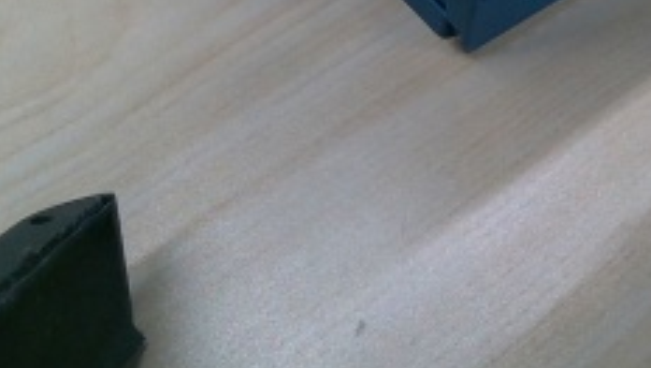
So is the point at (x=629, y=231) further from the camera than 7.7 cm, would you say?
Yes.
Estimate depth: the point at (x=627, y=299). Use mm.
102 mm.
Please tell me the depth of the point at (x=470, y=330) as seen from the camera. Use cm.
10.2 cm.
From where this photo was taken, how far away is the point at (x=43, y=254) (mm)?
73 mm.
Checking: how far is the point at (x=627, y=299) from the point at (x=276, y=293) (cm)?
6.1 cm.
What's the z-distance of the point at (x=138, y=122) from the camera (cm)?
12.4 cm.
